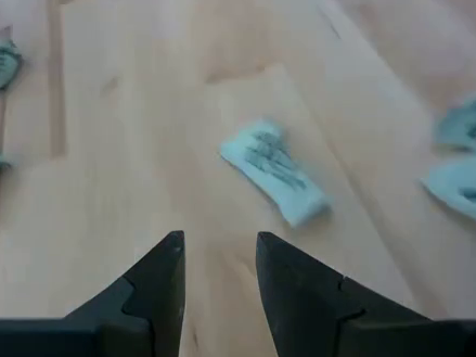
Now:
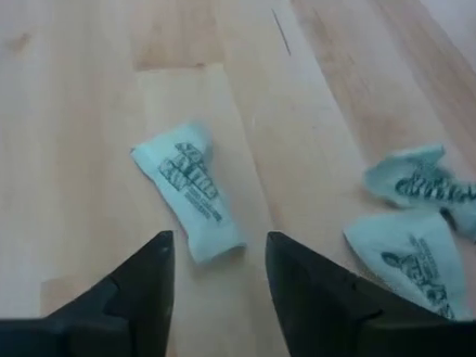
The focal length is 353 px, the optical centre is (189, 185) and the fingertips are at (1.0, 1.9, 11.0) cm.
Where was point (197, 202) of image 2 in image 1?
[283, 176]
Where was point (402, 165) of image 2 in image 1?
[472, 113]
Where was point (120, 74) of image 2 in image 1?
[195, 91]
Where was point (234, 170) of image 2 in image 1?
[309, 145]
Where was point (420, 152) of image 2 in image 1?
out of view
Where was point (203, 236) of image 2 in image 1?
[292, 204]
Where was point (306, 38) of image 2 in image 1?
[353, 23]
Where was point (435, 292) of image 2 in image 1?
out of view
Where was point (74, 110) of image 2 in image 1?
[164, 127]
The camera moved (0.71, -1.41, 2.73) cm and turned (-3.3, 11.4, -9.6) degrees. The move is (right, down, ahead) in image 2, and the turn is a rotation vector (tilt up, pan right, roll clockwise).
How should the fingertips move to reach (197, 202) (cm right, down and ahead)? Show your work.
In image 1: (283, 176)
Lens distortion: small
With the camera's turn undone = (283, 176) rotated by (3.3, -11.4, 9.6) degrees = (213, 166)
Disparity in y = 166 - 202 = -36 px
Pixels from centre = 166 - 185 = -19 px
Depth = (focal length * move down - pixels from centre * move ahead) / disparity = (353 * (-1.41) - (-19) * 2.73) / (-36) = (-497.73 - (-51.87)) / (-36) = -445.86 / (-36) = 12.4 cm
Right of the camera = (x - centre x) * depth / focal length = (197 - 189) * 12.4 / 353 = 0.3 cm
Down from the camera = (y - centre y) * depth / focal length = (202 - 185) * 12.4 / 353 = 0.6 cm
Offset = (right, down, depth) - fingertips = (0.3, 0.6, 12.4) - (1.0, 1.9, 11.0) = (-0.7, -1.3, 1.4) cm
Between the fingers? no
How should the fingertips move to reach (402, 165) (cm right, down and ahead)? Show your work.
In image 1: (472, 113)
Lens distortion: small
With the camera's turn undone = (472, 113) rotated by (3.3, -11.4, 9.6) degrees = (382, 139)
Disparity in y = 139 - 165 = -26 px
Pixels from centre = 139 - 185 = -46 px
Depth = (focal length * move down - pixels from centre * move ahead) / disparity = (353 * (-1.41) - (-46) * 2.73) / (-26) = (-497.73 - (-125.58)) / (-26) = -372.15 / (-26) = 14.3 cm
Right of the camera = (x - centre x) * depth / focal length = (402 - 189) * 14.3 / 353 = 8.6 cm
Down from the camera = (y - centre y) * depth / focal length = (165 - 185) * 14.3 / 353 = -0.8 cm
Offset = (right, down, depth) - fingertips = (8.6, -0.8, 14.3) - (1.0, 1.9, 11.0) = (7.6, -2.7, 3.3) cm
Between the fingers? no
